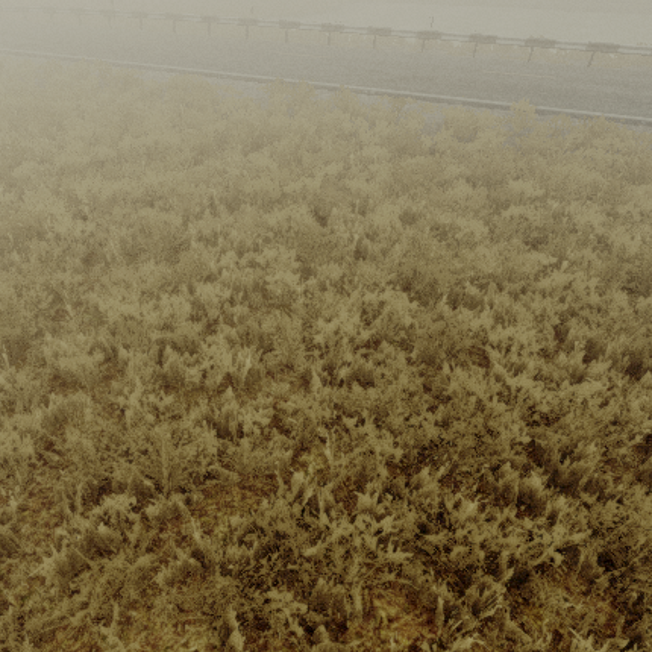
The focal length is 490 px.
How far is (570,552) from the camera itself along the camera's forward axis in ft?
12.8

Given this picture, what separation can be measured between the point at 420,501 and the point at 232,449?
59.9 inches

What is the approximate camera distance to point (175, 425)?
143 inches

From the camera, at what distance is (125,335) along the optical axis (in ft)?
16.0

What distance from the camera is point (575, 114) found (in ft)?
42.9

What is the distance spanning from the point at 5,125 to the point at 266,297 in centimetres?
803

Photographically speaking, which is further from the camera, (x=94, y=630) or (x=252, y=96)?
(x=252, y=96)

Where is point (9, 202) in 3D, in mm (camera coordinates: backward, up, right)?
(-6915, 1933, -4949)

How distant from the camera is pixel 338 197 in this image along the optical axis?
8280 millimetres

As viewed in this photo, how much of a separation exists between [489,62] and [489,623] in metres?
19.0

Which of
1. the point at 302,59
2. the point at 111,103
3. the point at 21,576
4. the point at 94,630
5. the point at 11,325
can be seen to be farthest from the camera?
the point at 302,59

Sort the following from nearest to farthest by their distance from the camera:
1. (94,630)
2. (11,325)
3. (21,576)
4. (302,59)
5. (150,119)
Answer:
1. (94,630)
2. (21,576)
3. (11,325)
4. (150,119)
5. (302,59)

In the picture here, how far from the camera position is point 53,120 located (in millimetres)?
11031

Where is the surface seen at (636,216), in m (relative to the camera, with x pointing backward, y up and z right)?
(-8.33, 1.78, 4.84)

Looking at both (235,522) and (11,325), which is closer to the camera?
(235,522)

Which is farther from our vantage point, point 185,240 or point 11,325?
point 185,240

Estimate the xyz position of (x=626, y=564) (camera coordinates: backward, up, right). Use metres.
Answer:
(-3.81, -1.66, 2.07)

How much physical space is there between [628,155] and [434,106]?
476cm

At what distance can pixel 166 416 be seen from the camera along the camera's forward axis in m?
4.25

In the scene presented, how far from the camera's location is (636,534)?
3631 mm

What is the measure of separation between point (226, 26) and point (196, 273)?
24.3 m

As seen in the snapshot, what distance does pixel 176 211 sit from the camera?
7045 millimetres
